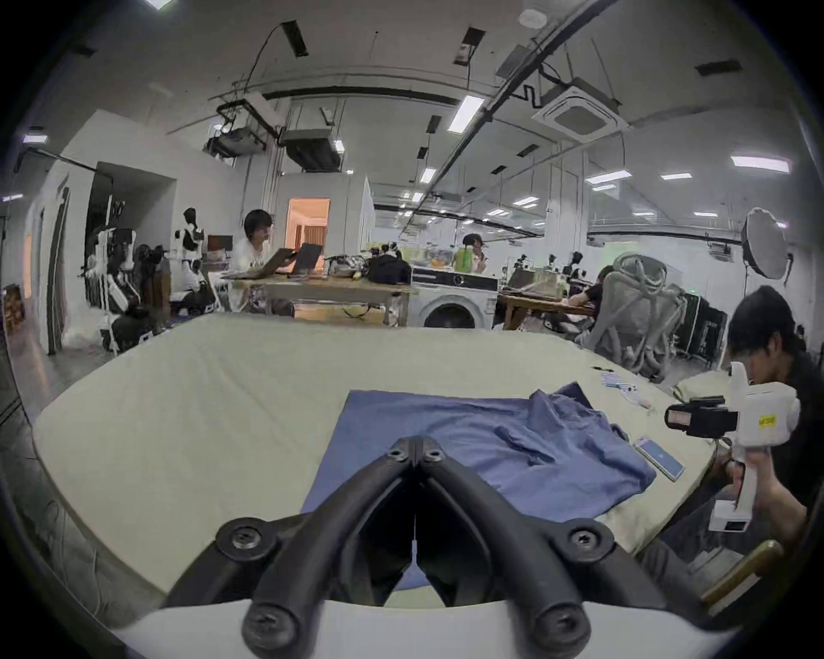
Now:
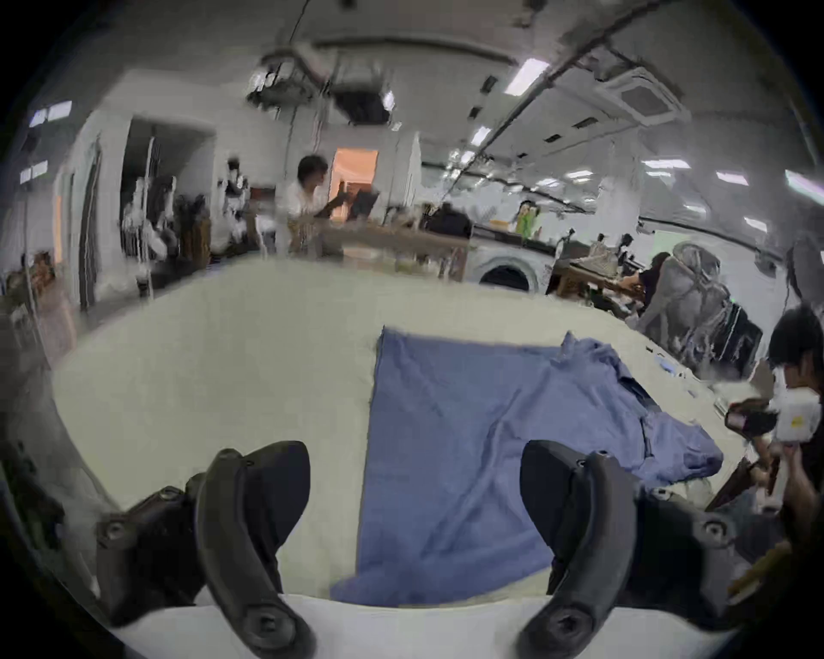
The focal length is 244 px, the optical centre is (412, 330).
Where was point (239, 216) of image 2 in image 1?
[196, 267]
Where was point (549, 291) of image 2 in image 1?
[495, 324]
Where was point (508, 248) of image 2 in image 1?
[450, 287]
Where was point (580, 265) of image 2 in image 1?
[524, 294]
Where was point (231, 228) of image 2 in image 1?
[189, 278]
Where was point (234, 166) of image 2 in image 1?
[191, 218]
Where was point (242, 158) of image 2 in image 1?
[198, 209]
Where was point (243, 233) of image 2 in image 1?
[200, 283]
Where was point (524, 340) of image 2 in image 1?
[449, 384]
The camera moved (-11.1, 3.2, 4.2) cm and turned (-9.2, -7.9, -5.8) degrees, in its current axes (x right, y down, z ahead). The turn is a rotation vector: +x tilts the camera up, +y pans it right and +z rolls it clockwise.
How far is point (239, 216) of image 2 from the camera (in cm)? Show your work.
In image 1: (196, 267)
Lens distortion: too large to triangulate
Estimated depth ≈ 265.4 cm
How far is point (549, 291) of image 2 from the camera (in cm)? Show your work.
In image 1: (495, 324)
Lens distortion: too large to triangulate
Estimated depth ≈ 150.9 cm
